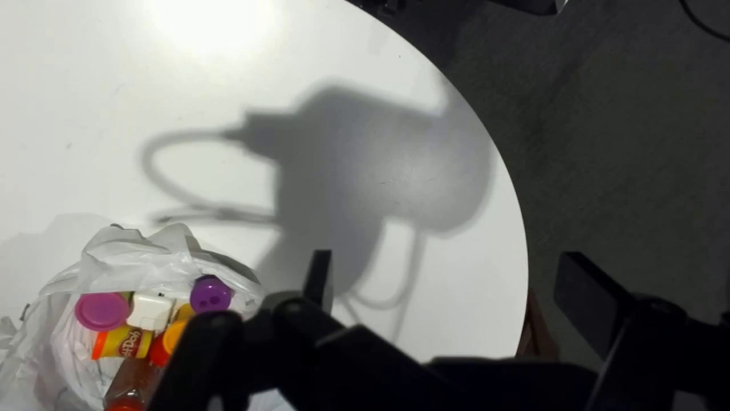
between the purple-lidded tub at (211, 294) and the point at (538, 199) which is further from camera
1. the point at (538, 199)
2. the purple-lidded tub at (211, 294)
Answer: 1
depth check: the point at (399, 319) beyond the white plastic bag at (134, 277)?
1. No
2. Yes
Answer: 2
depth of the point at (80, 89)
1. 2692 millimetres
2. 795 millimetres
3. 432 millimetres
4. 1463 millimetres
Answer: 3
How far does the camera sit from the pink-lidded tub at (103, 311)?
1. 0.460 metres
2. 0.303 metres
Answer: 1
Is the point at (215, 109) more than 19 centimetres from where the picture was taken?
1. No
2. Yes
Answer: 2
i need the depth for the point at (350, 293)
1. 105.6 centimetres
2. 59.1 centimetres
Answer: 2
